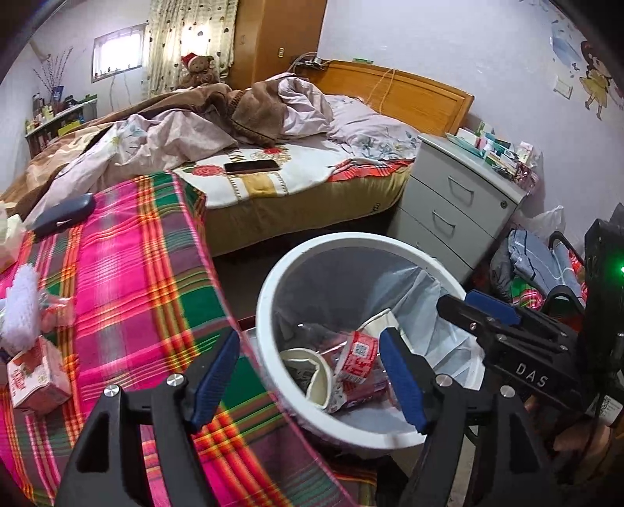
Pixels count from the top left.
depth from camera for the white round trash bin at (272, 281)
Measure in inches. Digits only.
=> 8.8
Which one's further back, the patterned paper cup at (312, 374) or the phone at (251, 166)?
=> phone
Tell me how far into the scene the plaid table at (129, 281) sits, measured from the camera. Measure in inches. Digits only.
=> 7.9
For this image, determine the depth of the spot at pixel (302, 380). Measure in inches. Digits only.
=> 8.4
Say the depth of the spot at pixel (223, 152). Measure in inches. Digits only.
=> 28.3
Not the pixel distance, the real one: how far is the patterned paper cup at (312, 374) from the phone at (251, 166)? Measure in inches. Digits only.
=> 24.4
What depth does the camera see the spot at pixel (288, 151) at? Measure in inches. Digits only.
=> 30.3
